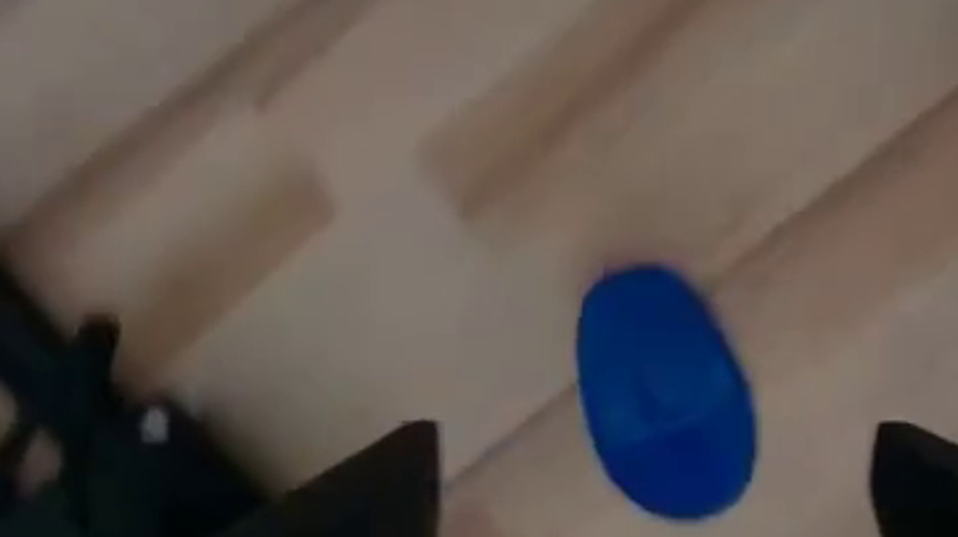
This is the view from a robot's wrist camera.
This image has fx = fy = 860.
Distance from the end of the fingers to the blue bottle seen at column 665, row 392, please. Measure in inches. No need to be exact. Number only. 4
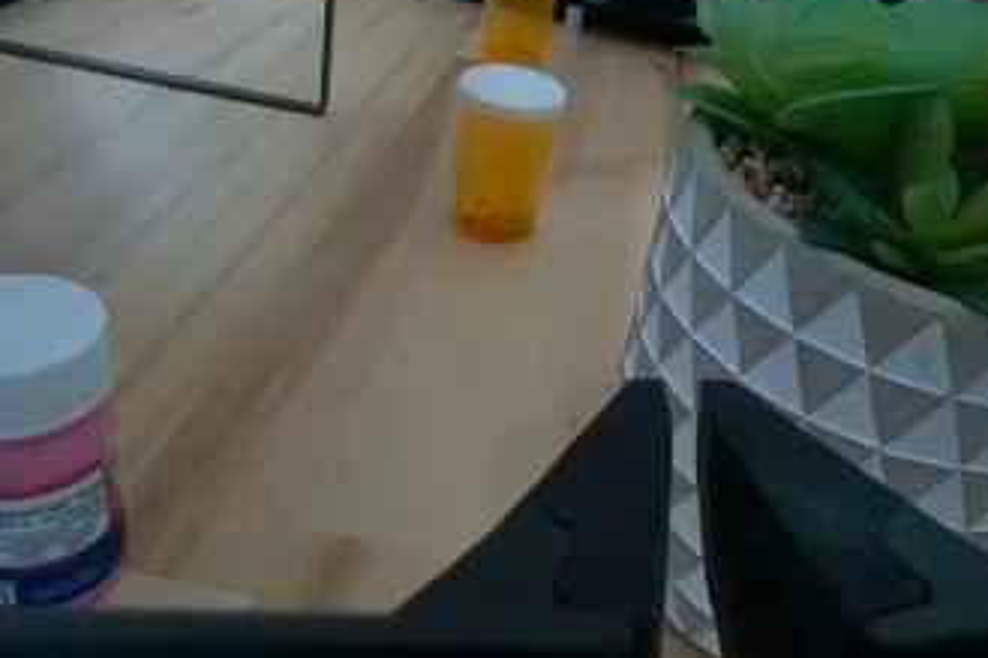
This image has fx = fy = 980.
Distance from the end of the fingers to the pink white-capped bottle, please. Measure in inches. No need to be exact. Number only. 6
